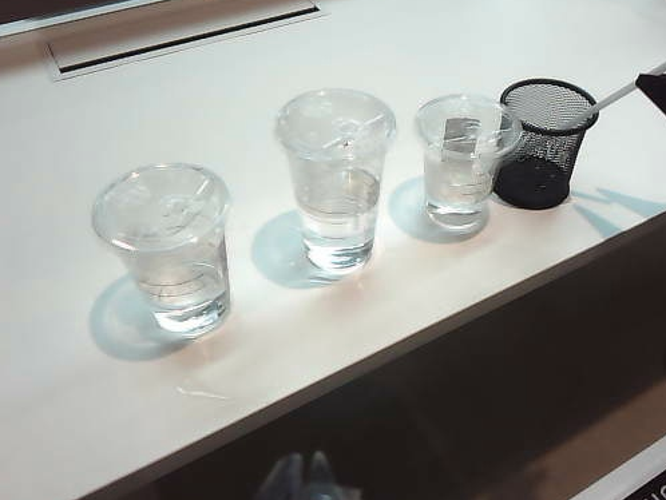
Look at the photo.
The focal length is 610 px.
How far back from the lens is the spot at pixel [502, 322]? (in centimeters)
139.7 cm.
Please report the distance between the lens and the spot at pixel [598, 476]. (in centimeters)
115.6 cm.
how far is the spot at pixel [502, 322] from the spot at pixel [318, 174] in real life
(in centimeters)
104.0 cm.
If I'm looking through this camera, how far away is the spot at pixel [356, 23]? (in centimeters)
89.3 cm.
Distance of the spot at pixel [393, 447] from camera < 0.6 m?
Nope.
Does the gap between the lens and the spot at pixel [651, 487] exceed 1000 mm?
Nope.
